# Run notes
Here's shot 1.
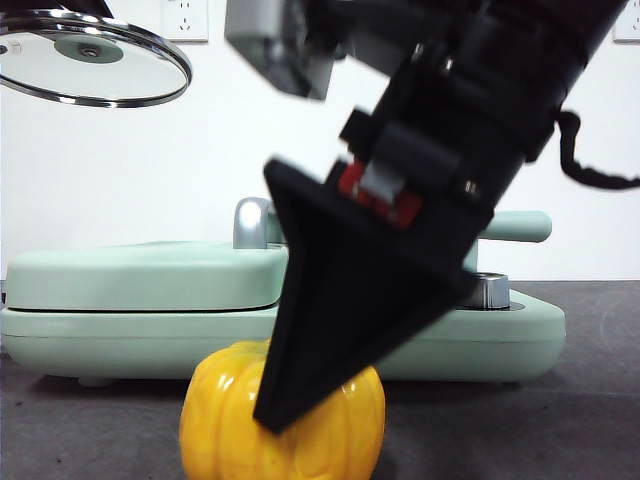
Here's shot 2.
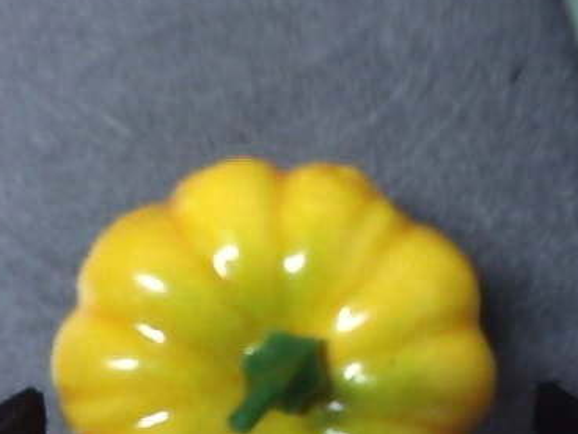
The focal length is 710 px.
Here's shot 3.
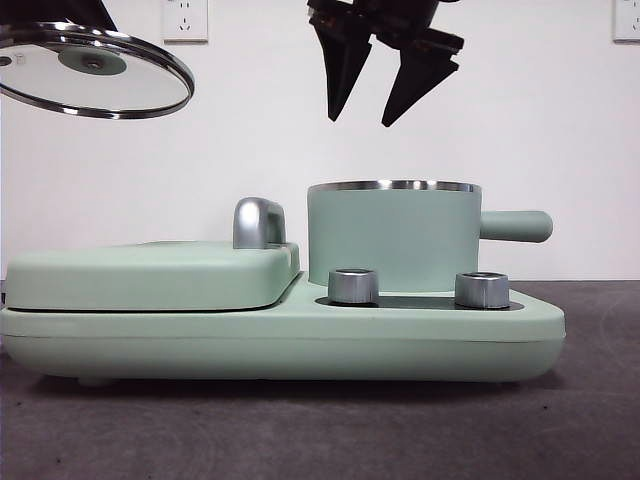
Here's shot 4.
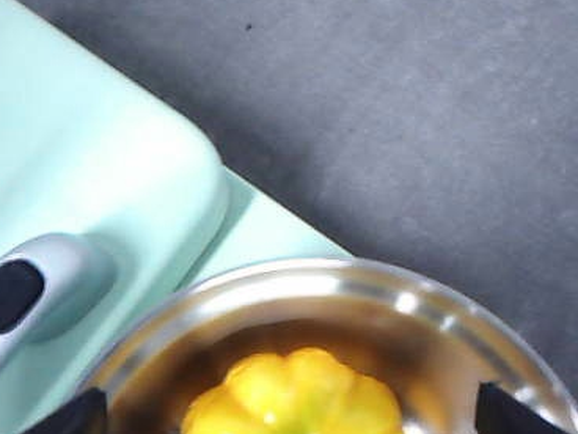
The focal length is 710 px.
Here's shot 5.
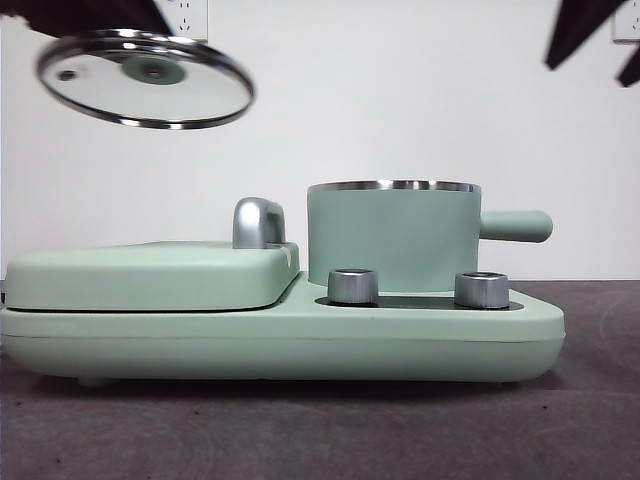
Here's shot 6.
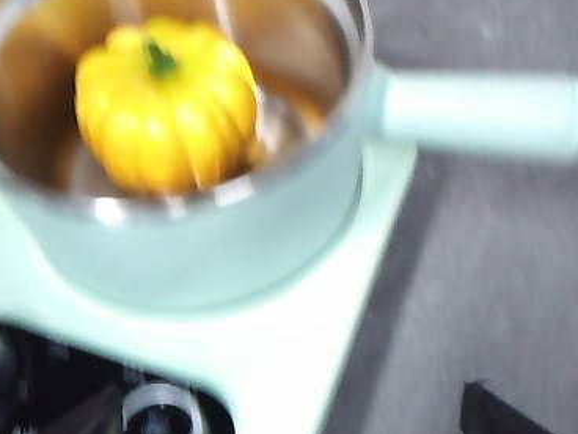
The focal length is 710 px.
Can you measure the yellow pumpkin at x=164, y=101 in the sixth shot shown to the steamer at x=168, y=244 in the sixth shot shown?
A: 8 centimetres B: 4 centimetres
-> A: 8 centimetres
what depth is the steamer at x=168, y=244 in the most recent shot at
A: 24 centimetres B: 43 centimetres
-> A: 24 centimetres
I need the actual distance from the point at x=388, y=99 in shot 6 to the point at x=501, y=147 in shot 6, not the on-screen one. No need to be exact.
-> 5 centimetres
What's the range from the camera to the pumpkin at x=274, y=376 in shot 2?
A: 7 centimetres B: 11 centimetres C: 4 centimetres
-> B: 11 centimetres
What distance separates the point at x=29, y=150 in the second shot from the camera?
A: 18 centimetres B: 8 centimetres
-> A: 18 centimetres
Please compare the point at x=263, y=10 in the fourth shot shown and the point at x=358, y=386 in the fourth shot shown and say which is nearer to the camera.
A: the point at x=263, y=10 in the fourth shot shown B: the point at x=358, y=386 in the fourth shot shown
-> B: the point at x=358, y=386 in the fourth shot shown
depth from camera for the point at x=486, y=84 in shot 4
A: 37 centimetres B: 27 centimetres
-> A: 37 centimetres
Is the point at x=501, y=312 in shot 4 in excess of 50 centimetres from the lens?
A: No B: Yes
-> A: No
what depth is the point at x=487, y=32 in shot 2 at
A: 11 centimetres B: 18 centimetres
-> B: 18 centimetres
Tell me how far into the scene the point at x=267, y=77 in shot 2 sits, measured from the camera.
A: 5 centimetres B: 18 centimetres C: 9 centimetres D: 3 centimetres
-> B: 18 centimetres
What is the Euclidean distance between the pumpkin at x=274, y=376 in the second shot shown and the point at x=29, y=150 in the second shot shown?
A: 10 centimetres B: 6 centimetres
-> A: 10 centimetres
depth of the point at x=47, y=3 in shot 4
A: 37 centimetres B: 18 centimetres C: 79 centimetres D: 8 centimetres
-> A: 37 centimetres
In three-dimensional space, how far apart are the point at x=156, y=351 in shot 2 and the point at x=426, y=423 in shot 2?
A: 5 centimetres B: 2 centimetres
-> A: 5 centimetres
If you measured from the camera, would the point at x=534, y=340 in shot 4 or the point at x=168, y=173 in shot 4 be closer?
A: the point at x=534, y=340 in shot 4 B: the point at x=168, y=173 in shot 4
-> B: the point at x=168, y=173 in shot 4
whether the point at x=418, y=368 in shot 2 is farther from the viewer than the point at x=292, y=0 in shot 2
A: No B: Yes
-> A: No
